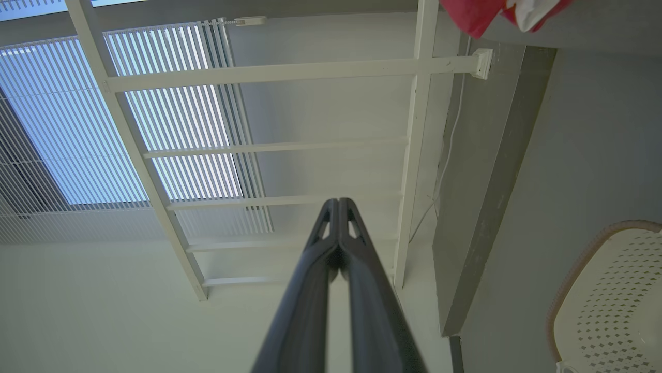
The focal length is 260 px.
Report the depth value at the spot at [546, 128]. -> About 557 millimeters.
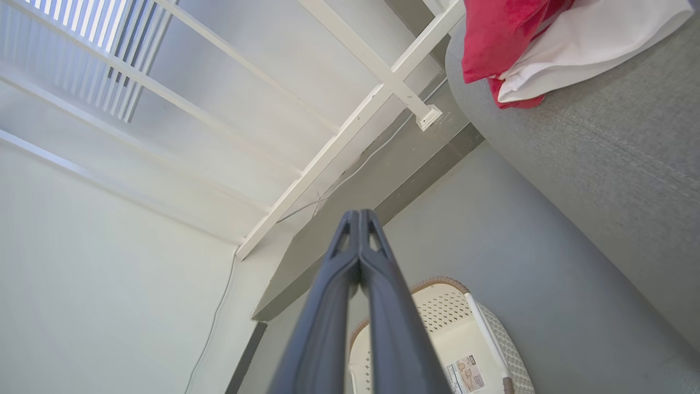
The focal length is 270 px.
Report the depth value at the spot at [449, 254]. -> About 604 millimeters.
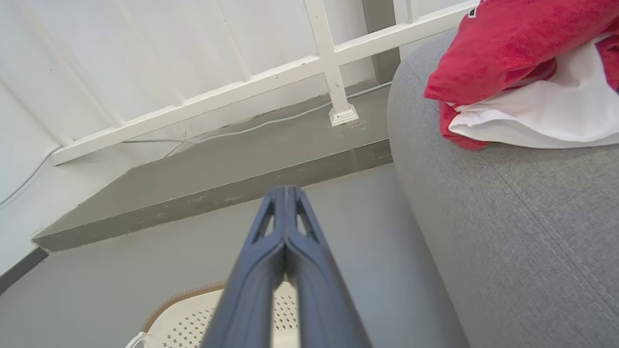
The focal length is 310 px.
Report the depth value at the spot at [23, 295]. -> About 795 millimeters.
